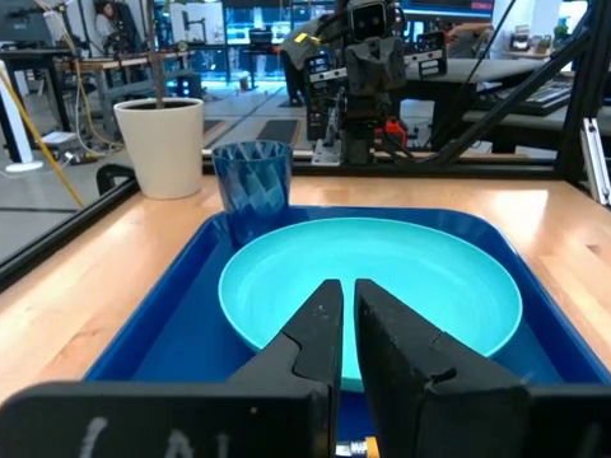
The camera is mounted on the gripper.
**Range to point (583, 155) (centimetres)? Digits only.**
66.7

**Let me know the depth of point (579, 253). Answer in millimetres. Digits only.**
463

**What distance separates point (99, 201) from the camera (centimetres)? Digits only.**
59.4

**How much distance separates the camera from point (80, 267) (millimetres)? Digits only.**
453

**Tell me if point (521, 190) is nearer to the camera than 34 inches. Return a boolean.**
true

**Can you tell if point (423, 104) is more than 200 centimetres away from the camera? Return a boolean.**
false

